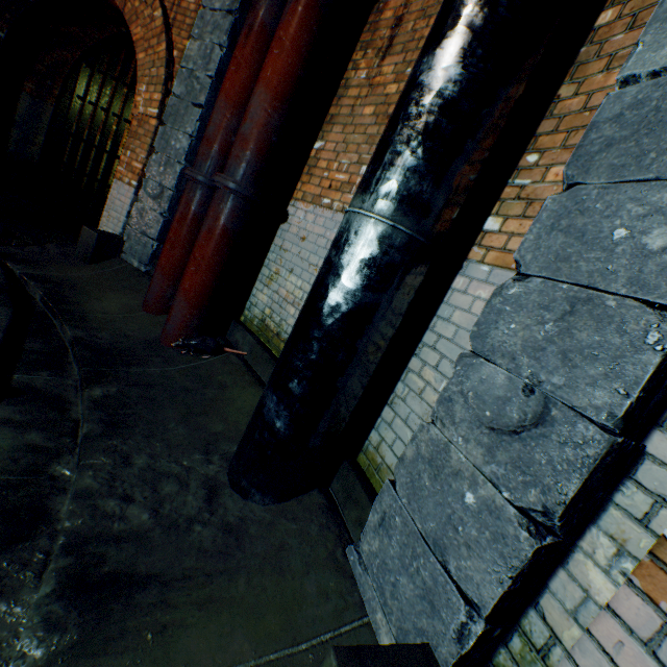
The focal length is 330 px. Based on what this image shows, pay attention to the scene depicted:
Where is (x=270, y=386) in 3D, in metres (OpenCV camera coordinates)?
(-0.39, 0.33, 2.09)

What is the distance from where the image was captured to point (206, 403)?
2.90 m

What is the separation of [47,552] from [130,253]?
174 inches

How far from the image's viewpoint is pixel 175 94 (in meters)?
4.65

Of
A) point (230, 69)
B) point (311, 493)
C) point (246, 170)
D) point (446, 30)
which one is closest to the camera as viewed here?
point (446, 30)

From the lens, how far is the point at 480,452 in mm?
1292

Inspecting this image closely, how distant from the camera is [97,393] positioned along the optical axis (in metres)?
2.58

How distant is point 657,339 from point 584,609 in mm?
847

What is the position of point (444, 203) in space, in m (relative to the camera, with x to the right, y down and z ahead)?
(0.57, -0.67, 1.72)

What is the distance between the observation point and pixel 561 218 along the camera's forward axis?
1.33 metres

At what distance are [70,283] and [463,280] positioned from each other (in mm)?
4629

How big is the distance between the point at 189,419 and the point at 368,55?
3.79 metres

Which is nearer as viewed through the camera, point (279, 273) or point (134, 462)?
point (134, 462)

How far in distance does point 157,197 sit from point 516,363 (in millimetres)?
5187

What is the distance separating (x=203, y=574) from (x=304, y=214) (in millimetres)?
3116

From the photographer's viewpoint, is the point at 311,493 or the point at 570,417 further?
the point at 311,493

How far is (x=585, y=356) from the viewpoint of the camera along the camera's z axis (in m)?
1.09

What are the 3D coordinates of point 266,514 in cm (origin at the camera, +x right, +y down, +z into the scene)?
(-40, 108, 199)

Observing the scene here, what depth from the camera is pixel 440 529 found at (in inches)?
52.4

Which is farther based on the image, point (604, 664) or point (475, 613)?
point (475, 613)

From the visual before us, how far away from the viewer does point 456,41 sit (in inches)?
62.5

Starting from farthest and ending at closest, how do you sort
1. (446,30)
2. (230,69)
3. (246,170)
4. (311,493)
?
1. (230,69)
2. (246,170)
3. (311,493)
4. (446,30)

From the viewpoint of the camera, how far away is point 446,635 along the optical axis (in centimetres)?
117
